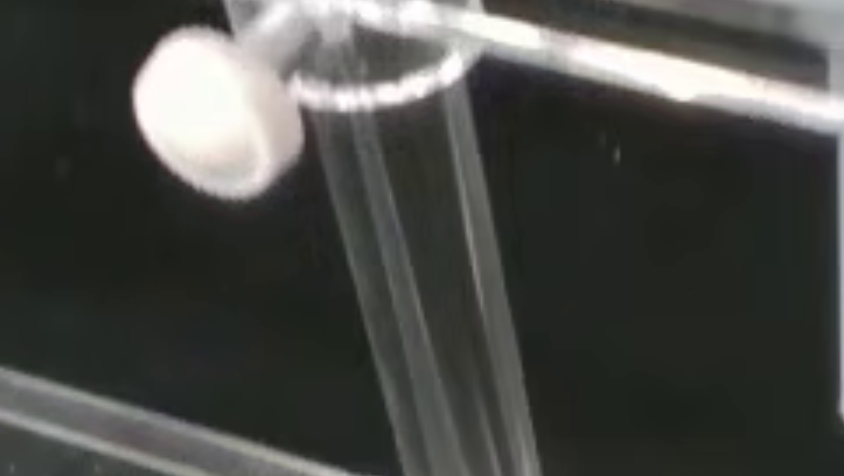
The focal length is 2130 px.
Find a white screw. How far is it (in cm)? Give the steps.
Pixel: (225, 113)
Endpoints: (213, 196), (223, 32)
Size in the image = √((223 − 213)² + (196 − 32)²) = 164 px
Actual size ≈ 1.4 cm
Depth = focal length × actual size ÷ size in the image = 2130 × 1.4 ÷ 164 = 18.2 cm
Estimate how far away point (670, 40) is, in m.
0.144
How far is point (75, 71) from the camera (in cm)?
45.2
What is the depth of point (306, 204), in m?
0.417
